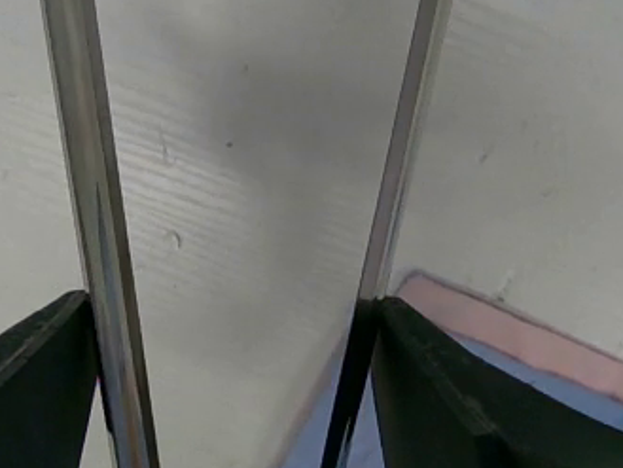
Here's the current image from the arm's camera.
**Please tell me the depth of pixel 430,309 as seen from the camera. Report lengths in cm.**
Pixel 430,309 sits about 22.1 centimeters away.

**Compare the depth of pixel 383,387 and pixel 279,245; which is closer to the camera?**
Pixel 383,387, it seems.

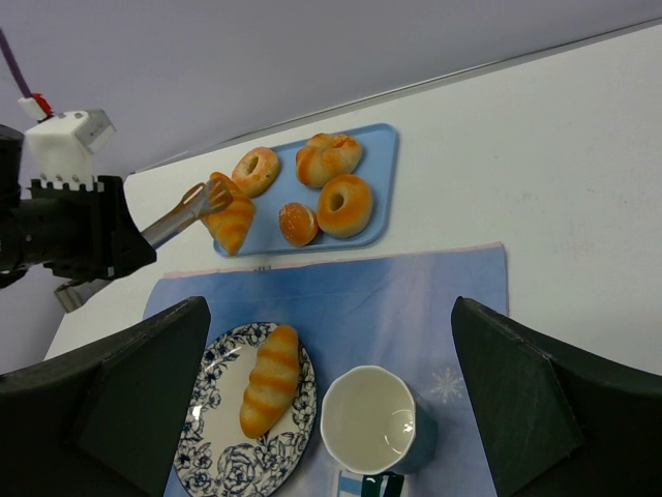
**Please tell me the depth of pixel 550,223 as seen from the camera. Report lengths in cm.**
Pixel 550,223 sits about 44.7 centimeters away.

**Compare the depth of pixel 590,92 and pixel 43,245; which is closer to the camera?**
Pixel 43,245, it seems.

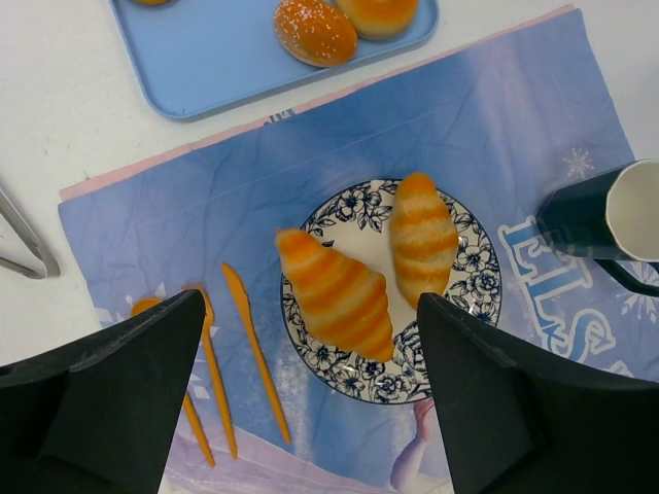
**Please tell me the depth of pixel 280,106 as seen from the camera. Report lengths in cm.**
Pixel 280,106 sits about 39.9 centimeters away.

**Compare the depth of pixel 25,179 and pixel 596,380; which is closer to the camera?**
Pixel 596,380, it seems.

